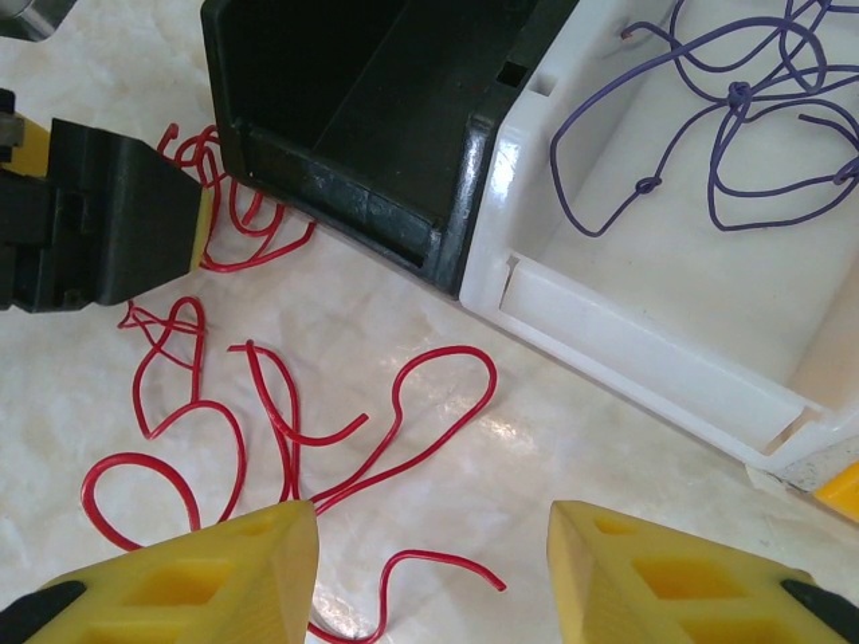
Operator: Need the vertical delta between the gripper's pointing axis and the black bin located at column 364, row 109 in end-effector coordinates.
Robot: 0.057 meters up.
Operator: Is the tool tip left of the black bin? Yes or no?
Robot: No.
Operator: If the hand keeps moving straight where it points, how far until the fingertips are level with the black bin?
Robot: Approximately 0.200 meters.
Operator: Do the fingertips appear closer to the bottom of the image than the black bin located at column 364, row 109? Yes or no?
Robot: Yes.
